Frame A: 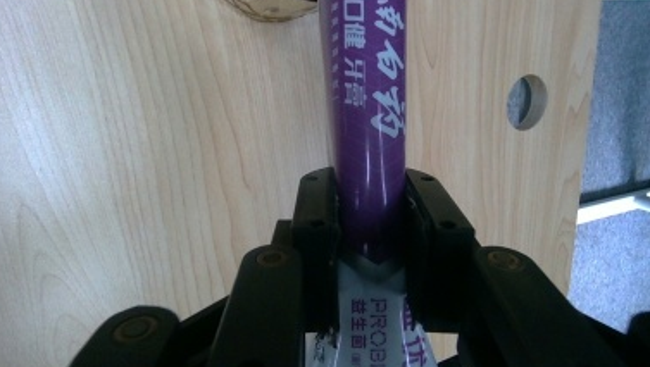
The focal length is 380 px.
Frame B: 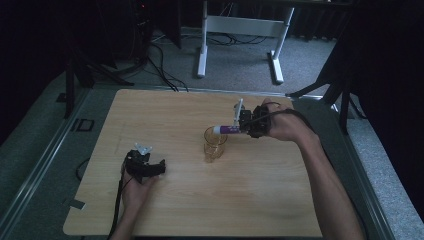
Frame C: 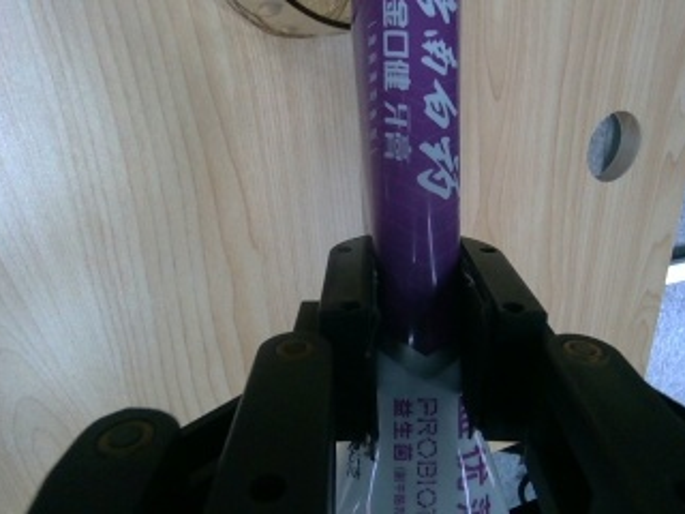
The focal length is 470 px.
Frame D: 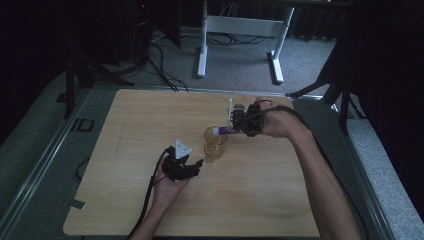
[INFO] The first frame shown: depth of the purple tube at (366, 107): 83 mm
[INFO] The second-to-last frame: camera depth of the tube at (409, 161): 83 mm
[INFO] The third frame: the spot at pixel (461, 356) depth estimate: 89 mm
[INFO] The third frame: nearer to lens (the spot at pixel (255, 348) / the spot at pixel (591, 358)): the spot at pixel (591, 358)
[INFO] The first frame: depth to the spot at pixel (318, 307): 80 mm
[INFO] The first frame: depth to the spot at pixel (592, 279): 1450 mm
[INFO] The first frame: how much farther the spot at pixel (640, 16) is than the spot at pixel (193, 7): 967 mm
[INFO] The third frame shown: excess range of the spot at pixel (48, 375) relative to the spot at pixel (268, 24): 37 mm
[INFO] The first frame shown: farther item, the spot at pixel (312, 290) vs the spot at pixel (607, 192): the spot at pixel (607, 192)
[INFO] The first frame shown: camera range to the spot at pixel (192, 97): 236 mm
